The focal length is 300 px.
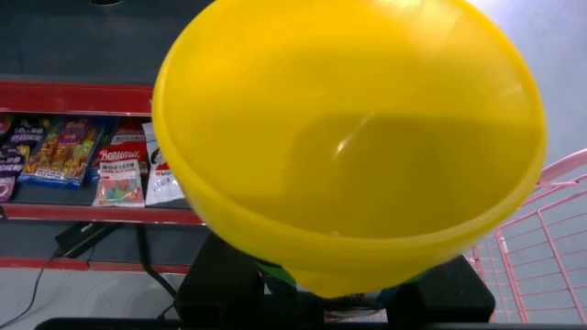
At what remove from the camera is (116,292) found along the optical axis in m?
1.071

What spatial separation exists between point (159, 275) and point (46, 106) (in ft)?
2.713

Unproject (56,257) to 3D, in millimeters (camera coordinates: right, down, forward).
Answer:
(-810, 308, 1035)

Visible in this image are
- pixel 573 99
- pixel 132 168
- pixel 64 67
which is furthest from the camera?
pixel 573 99

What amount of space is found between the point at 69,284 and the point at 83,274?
0.179 feet

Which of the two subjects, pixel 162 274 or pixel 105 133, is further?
pixel 162 274

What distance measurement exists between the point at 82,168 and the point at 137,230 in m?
0.419

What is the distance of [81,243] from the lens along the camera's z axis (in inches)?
40.55

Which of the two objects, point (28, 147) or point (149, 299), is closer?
point (28, 147)

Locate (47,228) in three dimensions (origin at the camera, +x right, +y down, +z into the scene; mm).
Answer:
(-871, 217, 1069)

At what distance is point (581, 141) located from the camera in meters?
1.417

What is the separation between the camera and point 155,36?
41.1cm

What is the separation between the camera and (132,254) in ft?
3.469

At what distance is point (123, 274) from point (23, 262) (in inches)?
12.95

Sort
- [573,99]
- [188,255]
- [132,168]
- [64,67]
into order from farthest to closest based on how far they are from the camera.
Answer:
[573,99], [188,255], [132,168], [64,67]

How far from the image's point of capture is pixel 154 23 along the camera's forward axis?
1.401 feet

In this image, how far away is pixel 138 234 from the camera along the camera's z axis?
1080 mm

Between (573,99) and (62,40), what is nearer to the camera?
(62,40)

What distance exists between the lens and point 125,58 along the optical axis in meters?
0.386

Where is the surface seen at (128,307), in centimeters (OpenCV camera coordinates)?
(-57.1, 49.2, 105.5)

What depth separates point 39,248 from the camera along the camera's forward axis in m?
1.045

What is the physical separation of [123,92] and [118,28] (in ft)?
0.412

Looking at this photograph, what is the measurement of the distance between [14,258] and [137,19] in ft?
3.554
